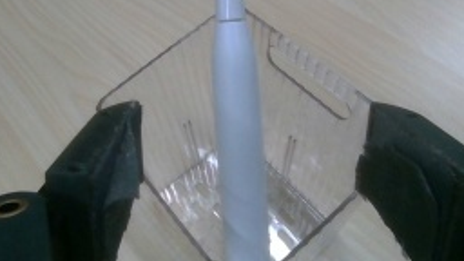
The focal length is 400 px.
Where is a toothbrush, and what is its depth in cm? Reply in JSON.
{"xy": [234, 67], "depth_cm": 19.1}
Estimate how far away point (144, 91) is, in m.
0.20
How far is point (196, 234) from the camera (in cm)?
25.1
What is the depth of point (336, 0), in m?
0.37
